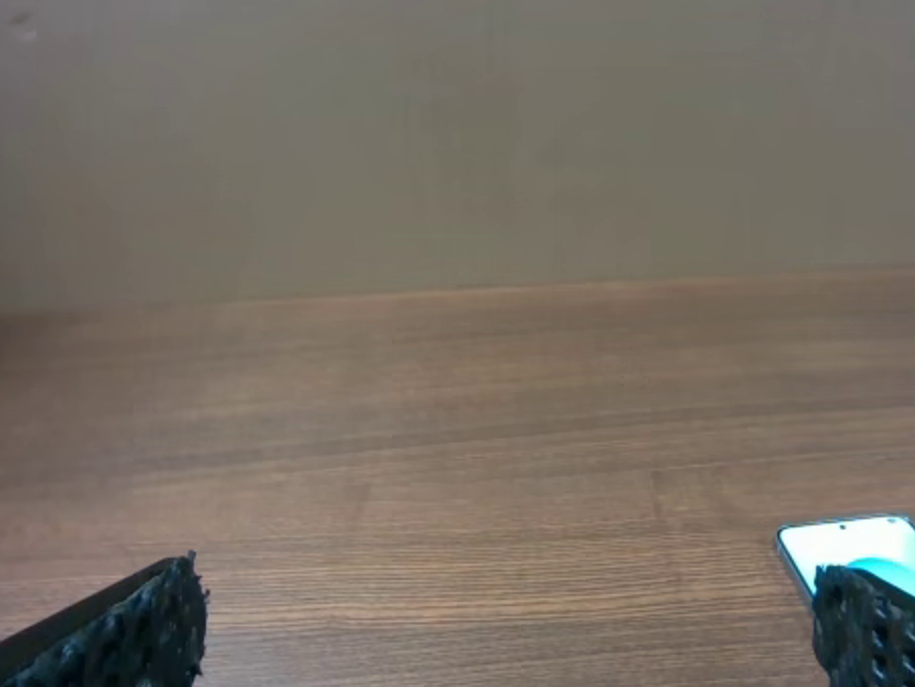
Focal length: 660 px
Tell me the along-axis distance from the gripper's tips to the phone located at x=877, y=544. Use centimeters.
17.5 centimeters.
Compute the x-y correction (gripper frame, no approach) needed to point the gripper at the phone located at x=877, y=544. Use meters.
Right 0.173 meters and down 0.144 meters.
